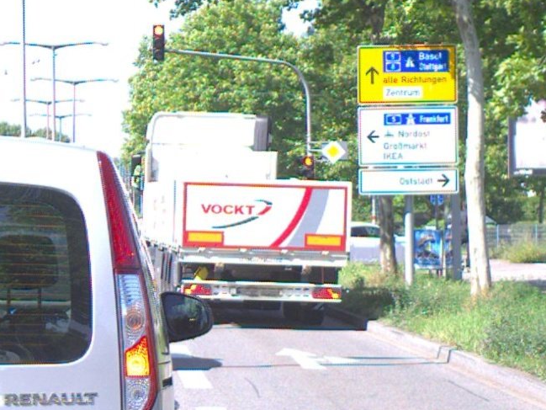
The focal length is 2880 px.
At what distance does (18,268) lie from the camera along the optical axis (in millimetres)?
9721

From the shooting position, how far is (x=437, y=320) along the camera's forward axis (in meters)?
38.8

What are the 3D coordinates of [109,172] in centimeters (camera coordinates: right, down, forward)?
(-46, -9, 819)

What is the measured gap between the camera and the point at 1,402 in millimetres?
8012

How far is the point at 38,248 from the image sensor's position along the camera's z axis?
32.1 ft

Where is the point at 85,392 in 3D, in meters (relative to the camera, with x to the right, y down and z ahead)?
(-0.52, 0.52, 8.03)

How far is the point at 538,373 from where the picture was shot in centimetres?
2793

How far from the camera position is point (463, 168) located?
57.3 metres

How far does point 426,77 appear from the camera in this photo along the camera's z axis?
5734 cm

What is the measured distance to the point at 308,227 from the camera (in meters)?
42.6

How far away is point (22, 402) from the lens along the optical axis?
801 cm
